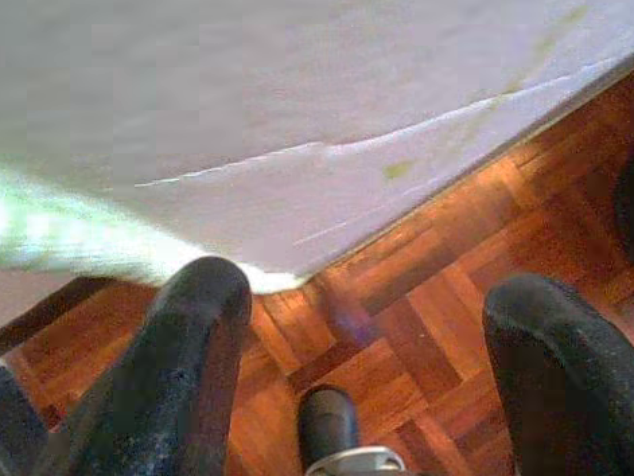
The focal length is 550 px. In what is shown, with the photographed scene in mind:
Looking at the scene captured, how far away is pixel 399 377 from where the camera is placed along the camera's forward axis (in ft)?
2.366

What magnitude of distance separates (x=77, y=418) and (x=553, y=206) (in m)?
0.753

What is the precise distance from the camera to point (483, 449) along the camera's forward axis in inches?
28.15

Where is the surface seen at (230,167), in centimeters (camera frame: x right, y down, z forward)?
(-2.7, -2.2, 16.8)

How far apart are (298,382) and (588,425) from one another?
27.00 inches

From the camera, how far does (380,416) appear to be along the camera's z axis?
2.363 feet

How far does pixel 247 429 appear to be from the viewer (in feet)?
2.376

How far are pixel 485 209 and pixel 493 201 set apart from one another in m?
0.016

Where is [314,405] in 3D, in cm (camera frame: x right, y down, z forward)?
(-0.4, 20.4, 64.9)

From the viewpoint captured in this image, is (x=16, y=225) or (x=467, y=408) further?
(x=467, y=408)

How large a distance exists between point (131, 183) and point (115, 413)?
100mm

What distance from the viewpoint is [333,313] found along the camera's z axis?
2.386 feet

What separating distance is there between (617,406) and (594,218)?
29.42 inches

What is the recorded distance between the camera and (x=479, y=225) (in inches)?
28.61

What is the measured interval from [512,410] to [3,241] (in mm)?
114

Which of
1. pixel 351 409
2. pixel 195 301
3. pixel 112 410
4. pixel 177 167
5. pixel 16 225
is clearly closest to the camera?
pixel 112 410

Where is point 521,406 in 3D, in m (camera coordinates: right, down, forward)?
(0.032, 0.027, 0.083)

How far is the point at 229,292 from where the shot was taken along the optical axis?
9.2 centimetres

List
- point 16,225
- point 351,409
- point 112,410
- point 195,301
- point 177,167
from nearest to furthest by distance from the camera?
point 112,410 → point 195,301 → point 16,225 → point 177,167 → point 351,409

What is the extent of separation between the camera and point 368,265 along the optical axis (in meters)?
0.728

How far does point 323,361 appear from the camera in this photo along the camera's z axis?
725mm

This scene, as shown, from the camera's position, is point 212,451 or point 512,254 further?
point 512,254

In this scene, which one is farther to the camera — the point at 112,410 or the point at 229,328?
the point at 229,328
